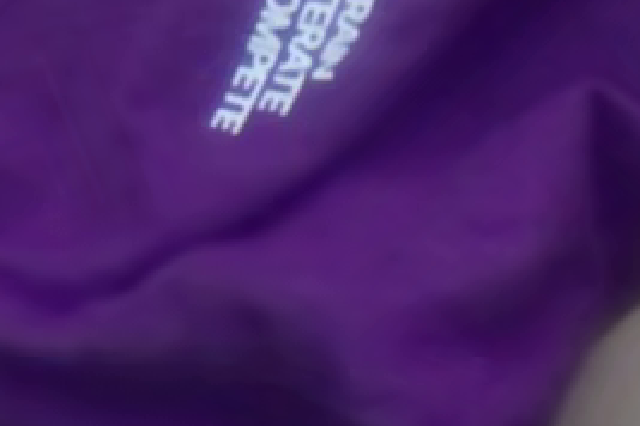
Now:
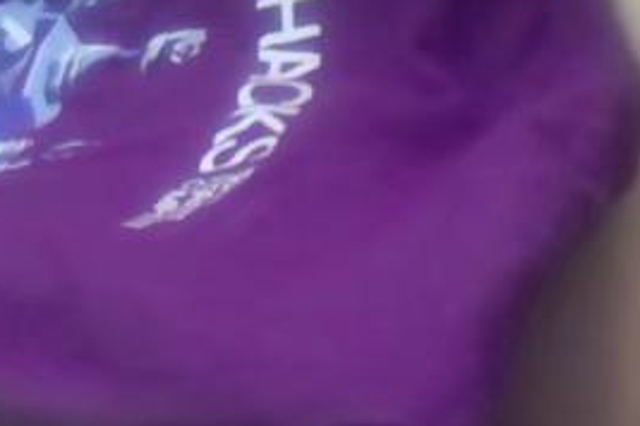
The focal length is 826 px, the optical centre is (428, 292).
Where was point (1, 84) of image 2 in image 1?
out of view
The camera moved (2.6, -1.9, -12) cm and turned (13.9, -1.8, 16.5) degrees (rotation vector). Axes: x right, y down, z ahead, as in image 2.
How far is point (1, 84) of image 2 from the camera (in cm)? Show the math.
Match in image 1: out of view, so can't triangulate
Estimated depth ≈ 33.5 cm
